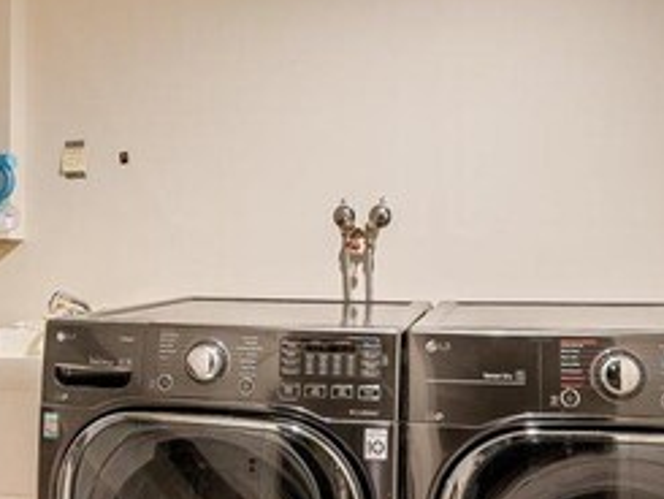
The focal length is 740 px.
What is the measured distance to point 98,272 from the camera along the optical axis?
243 cm

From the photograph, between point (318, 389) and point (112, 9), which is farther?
point (112, 9)

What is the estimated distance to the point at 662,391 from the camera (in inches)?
50.0

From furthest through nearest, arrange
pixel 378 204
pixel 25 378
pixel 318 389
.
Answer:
pixel 378 204
pixel 25 378
pixel 318 389

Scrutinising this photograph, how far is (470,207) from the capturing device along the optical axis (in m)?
2.16

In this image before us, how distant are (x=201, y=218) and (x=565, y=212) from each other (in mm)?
1107

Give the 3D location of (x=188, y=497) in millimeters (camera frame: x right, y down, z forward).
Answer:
(-284, 491, 1468)

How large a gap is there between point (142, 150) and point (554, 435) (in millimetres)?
1628

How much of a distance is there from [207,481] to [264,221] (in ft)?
3.28

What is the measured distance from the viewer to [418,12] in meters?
2.19

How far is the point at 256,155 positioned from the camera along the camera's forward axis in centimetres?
230

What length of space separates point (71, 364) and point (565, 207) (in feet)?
4.53

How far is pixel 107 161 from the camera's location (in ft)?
7.94

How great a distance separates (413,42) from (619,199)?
29.6 inches

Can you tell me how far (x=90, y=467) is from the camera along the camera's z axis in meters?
1.49

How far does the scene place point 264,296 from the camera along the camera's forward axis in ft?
7.48

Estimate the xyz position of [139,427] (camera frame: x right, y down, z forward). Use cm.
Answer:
(-38, 35, 147)

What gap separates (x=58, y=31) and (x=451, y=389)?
1873 millimetres

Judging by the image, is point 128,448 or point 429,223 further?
point 429,223

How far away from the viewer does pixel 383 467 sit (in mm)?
1357

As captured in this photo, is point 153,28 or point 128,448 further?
point 153,28

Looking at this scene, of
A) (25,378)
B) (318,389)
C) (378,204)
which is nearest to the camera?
(318,389)

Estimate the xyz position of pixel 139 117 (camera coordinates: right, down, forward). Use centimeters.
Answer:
(-62, -43, 240)
